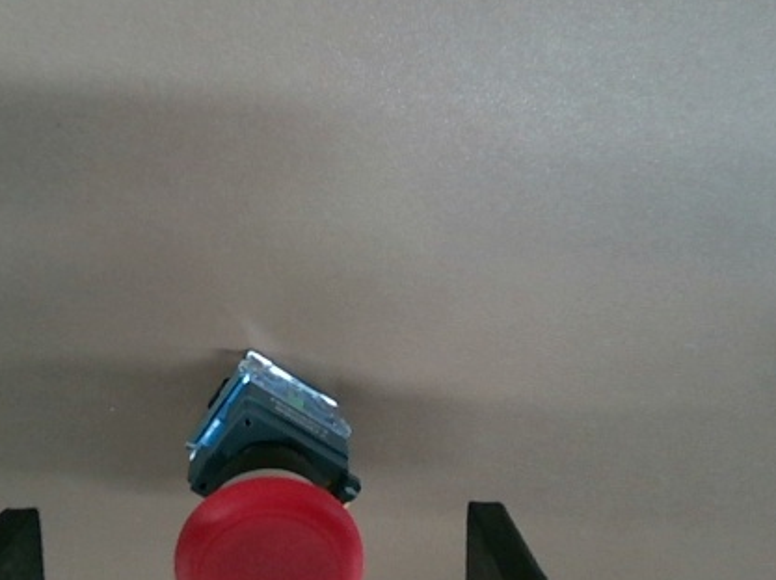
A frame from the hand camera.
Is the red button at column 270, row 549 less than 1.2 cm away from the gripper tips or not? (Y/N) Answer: N
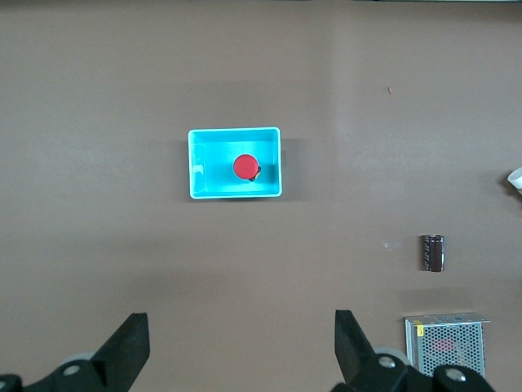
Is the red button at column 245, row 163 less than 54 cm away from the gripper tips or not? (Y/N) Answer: Y
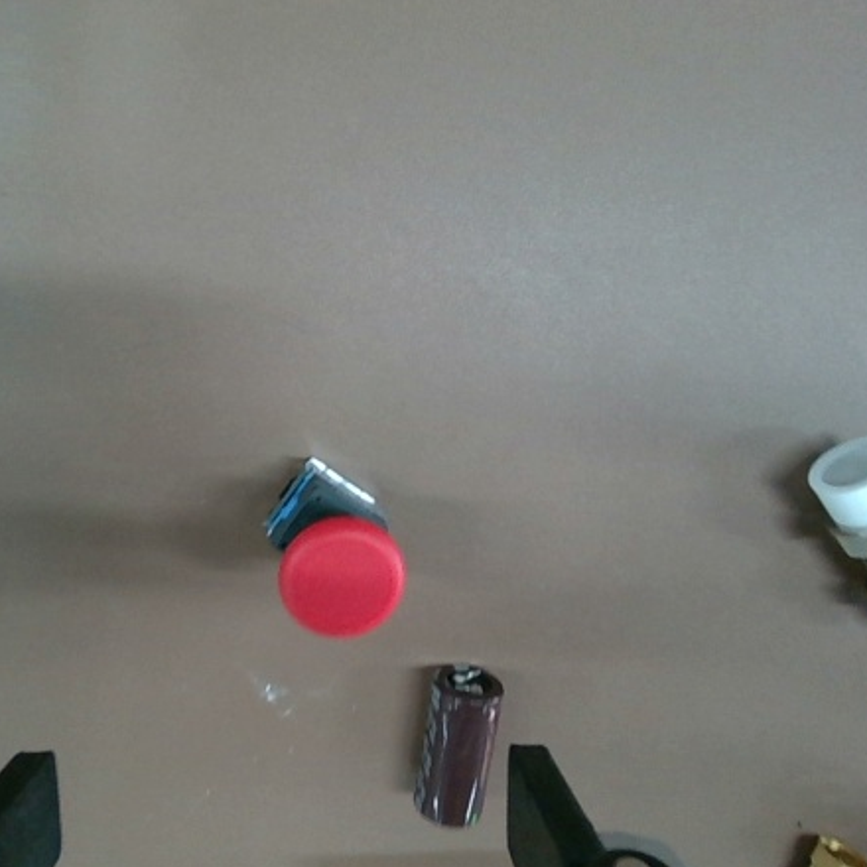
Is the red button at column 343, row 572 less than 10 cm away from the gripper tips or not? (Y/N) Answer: Y
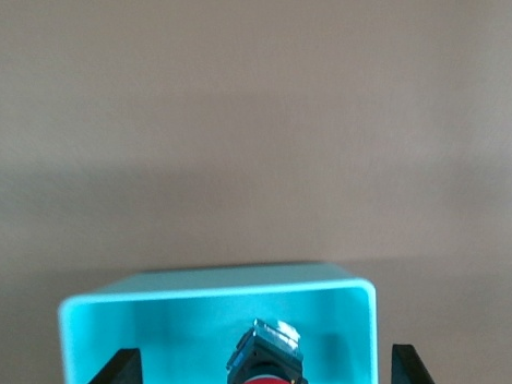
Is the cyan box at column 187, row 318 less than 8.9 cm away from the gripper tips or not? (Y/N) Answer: N
